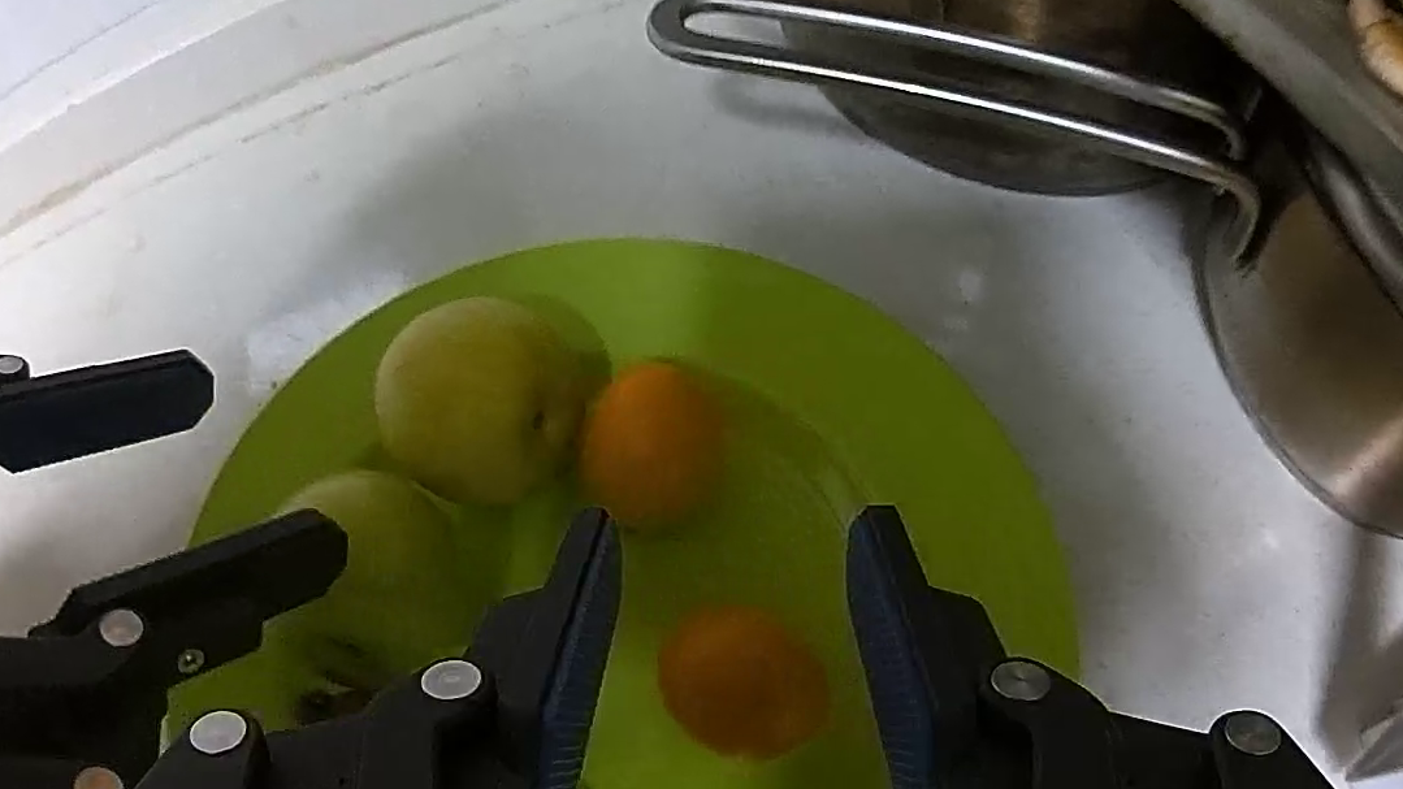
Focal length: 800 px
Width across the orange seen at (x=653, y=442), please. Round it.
3 cm

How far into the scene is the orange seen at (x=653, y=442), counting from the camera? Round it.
17 cm

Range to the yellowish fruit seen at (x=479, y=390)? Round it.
17 cm

